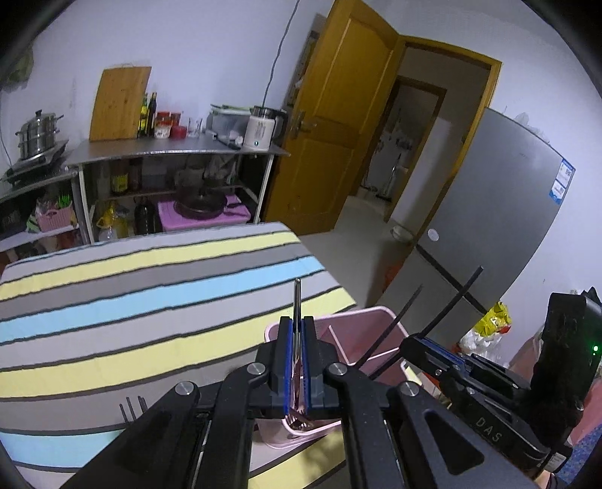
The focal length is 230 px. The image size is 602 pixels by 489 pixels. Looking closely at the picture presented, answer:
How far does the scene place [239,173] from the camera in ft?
4.960

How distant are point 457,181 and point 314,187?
3.538 ft

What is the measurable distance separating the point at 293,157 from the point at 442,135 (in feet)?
6.583

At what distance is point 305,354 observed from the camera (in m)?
0.090

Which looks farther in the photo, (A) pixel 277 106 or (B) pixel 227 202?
(A) pixel 277 106

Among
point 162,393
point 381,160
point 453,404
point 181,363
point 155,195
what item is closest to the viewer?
point 453,404

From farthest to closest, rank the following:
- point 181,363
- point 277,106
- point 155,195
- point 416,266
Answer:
point 277,106 > point 155,195 > point 416,266 > point 181,363

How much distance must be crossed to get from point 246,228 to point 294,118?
99.4cm

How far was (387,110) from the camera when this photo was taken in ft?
8.601

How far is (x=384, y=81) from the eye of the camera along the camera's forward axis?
1.272 metres

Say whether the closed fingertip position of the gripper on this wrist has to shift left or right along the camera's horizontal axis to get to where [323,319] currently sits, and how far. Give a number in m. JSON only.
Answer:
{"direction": "right", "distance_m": 0.024}

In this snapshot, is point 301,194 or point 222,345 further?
point 301,194

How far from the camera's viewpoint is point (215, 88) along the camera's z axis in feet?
3.477

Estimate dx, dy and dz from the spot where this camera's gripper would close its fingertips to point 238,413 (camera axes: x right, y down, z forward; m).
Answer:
(-0.017, 0.010, -0.074)

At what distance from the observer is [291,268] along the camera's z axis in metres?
0.476

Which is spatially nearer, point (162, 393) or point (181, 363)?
point (162, 393)

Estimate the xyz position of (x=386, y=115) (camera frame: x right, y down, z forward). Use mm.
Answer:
(1283, -2144, 2680)

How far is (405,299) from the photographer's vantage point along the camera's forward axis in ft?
3.621

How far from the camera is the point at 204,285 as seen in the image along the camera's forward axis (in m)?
0.371

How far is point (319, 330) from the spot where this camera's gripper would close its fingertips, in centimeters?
10.1

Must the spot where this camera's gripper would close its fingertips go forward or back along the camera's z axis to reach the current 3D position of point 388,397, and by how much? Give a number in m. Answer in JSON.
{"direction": "back", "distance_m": 0.064}

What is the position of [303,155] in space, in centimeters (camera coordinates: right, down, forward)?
(3.4, -70.4, 139.7)

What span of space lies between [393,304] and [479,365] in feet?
3.621

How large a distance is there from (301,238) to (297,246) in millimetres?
1416

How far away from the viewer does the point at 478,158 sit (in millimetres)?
665

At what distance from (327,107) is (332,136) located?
0.232 metres

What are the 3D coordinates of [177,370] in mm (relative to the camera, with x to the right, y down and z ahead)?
(-155, 139, 246)
